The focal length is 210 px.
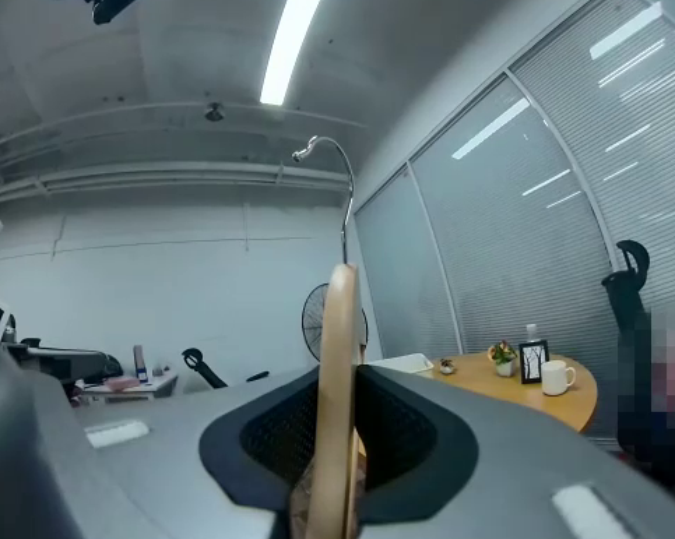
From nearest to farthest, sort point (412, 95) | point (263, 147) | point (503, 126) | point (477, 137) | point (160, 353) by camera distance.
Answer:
1. point (503, 126)
2. point (477, 137)
3. point (412, 95)
4. point (160, 353)
5. point (263, 147)

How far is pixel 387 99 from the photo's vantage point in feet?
5.689

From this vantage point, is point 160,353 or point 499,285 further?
point 160,353

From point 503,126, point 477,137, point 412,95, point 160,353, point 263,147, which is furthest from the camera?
point 263,147

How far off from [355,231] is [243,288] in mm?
1436

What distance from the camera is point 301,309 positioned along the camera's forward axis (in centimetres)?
226.7

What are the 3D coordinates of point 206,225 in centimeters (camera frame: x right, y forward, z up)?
(-144.7, 211.5, 47.6)

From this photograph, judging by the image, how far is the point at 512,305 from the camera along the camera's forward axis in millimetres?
1037

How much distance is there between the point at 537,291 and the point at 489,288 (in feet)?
0.988

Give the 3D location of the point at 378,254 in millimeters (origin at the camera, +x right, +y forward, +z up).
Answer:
(427, 2203, 155)

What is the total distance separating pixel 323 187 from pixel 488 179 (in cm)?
177.9

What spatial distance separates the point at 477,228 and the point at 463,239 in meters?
0.131

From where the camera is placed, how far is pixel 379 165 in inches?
79.13

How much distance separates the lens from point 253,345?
200.4cm

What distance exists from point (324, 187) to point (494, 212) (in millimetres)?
1841

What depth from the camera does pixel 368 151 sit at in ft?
6.997

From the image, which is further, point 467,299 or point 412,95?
point 412,95

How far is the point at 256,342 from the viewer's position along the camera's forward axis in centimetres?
202.1

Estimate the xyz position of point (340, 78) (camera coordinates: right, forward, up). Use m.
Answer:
(0.006, 1.709, 1.936)

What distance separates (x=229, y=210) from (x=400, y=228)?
6.163ft

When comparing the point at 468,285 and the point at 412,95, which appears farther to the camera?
the point at 412,95

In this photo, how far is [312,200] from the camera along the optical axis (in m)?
2.681

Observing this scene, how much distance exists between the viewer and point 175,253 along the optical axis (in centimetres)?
192.6
